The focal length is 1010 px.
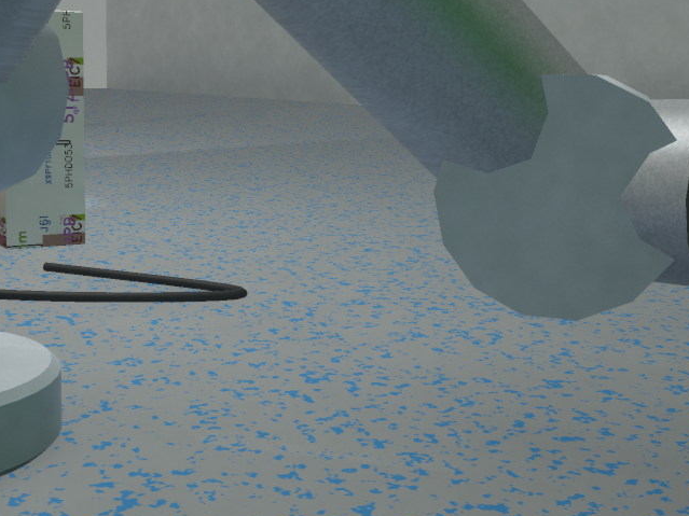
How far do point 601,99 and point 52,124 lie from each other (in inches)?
9.00

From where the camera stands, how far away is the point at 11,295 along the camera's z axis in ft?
2.236

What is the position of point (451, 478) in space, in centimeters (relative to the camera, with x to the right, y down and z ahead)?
(4.4, 9.0, 41.6)

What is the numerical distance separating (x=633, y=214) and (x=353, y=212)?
772 mm

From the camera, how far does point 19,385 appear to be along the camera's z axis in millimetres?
400

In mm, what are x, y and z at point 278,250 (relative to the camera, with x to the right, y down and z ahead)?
(-59, -7, 909)

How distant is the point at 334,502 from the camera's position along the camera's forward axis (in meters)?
0.388

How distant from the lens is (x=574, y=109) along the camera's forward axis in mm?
397

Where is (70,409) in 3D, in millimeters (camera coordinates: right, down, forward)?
(-131, 73, 475)

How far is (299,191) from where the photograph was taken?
1.344 metres

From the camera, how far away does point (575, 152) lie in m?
0.400

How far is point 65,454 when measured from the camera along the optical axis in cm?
42.2

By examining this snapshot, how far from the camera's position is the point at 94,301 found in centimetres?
68.6

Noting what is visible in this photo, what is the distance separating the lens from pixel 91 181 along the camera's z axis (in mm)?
1372

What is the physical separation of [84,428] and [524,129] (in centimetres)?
23.4
